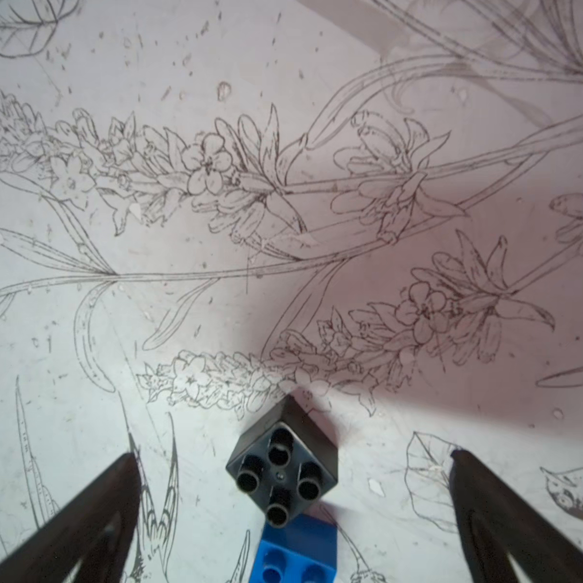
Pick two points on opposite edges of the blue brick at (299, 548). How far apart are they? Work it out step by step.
Actual size: about 3.3 cm
Opposite edges: (257, 548), (336, 548)
Size in pixels = 336 - 257 = 79 px
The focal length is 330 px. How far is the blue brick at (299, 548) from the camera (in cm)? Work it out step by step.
Distance = focal length * actual size / size in pixels = 330 * 3.3 / 79 = 13.8 cm
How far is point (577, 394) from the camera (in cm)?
12.5
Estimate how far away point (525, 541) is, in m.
0.07
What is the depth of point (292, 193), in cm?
12.9
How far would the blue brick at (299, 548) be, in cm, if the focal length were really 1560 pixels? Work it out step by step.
Distance = focal length * actual size / size in pixels = 1560 * 3.3 / 79 = 65.2 cm
